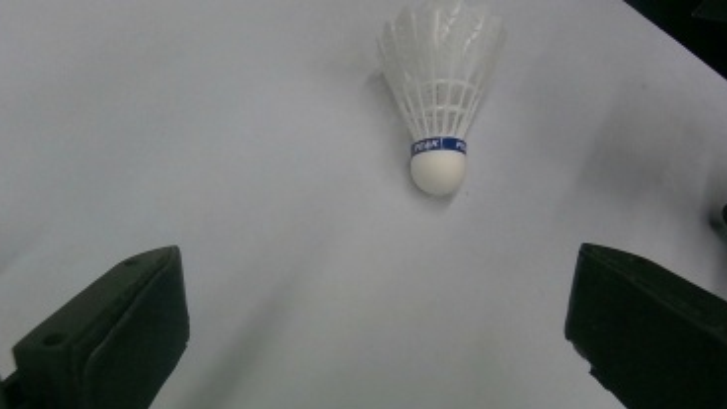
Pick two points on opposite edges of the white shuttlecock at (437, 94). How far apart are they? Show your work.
Physical span ≈ 4.4 cm
Opposite edges: (388, 81), (477, 105)
Apparent span = sqrt((477 - 388)^2 + (105 - 81)^2) = 92 px
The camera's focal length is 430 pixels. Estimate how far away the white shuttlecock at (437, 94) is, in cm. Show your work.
Distance = focal length * physical span / apparent span = 430 * 4.4 / 92 = 20.6 cm
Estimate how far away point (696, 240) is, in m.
0.254
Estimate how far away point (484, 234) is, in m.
0.210
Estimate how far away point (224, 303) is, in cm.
16.0
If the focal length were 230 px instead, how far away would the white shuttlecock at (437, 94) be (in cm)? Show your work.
Distance = focal length * physical span / apparent span = 230 * 4.4 / 92 = 11.0 cm
